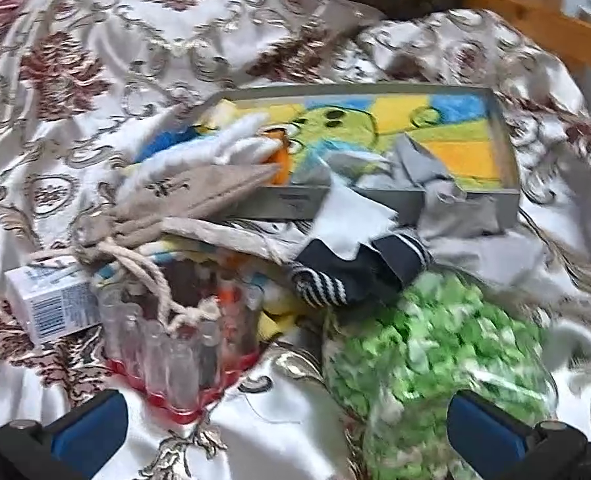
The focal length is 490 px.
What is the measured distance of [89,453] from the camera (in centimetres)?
9.4

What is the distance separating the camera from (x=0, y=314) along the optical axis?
346mm

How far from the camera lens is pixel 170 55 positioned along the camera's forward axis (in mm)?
665

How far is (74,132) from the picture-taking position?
59.0 centimetres

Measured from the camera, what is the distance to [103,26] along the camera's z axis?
2.259 ft

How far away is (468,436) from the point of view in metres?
0.104

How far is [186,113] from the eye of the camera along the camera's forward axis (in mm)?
630

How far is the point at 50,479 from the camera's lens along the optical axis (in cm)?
6.5

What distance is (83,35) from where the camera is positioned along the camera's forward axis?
0.680m

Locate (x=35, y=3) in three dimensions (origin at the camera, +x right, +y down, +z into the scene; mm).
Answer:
(-493, -468, 756)
